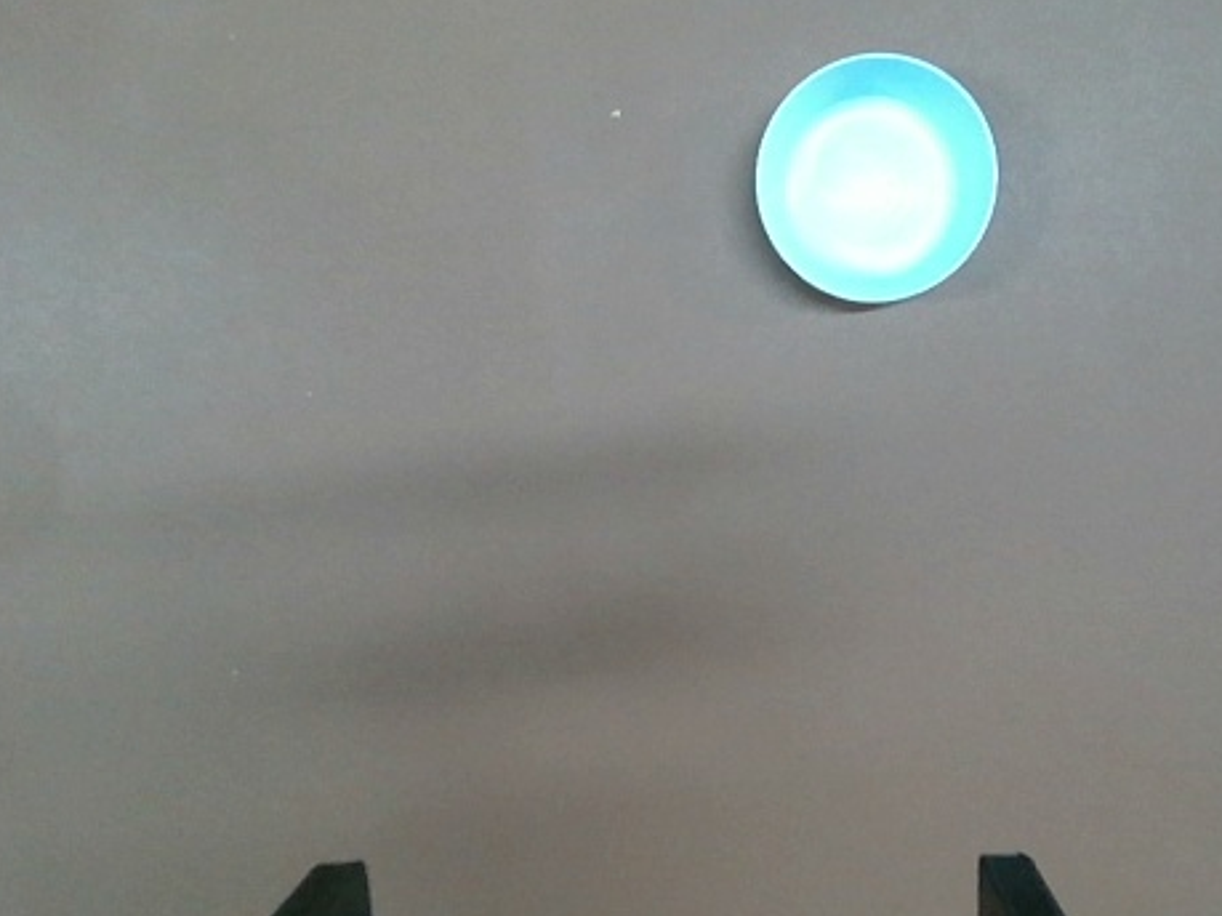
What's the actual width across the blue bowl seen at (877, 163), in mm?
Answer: Approx. 124 mm
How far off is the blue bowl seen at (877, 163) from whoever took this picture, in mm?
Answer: Approx. 549 mm
